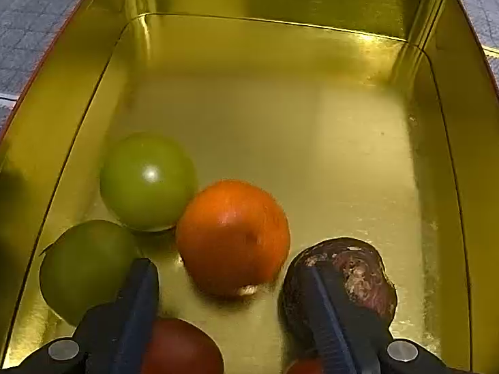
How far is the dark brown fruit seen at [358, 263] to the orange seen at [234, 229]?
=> 42 mm.
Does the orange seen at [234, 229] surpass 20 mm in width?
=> Yes.
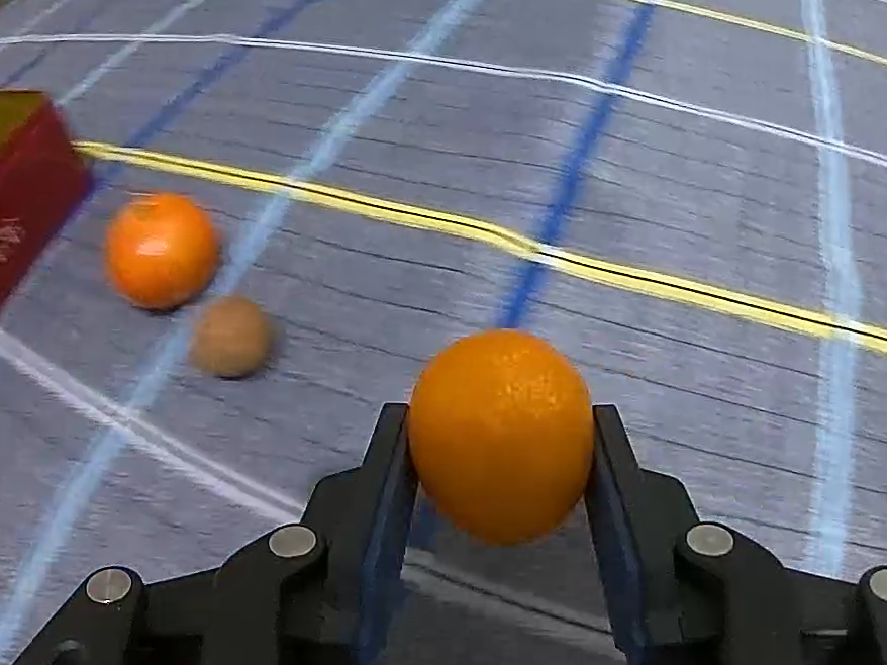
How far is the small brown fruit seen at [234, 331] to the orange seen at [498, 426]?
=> 103 mm.
